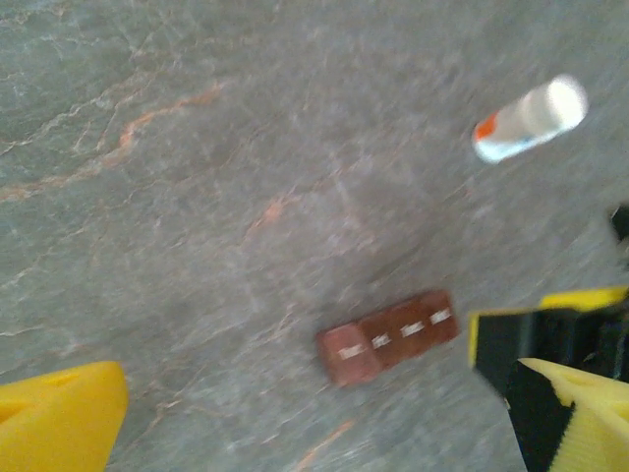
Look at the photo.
the spot at (109, 339) camera depth (centimetres): 24.2
the spot at (488, 240) minus the spot at (545, 88) depth (centimetres): 5.7
the spot at (392, 216) to the spot at (45, 63) depth separation (centimetres): 7.4
farther-by the spot at (409, 236) vs the spot at (524, 423) (centimetres): 24.7
estimated 3D distance, the spot at (524, 423) to the spot at (409, 236) (centimetres): 25.3
range the spot at (545, 88) to the spot at (45, 63) (centimetres): 36.8
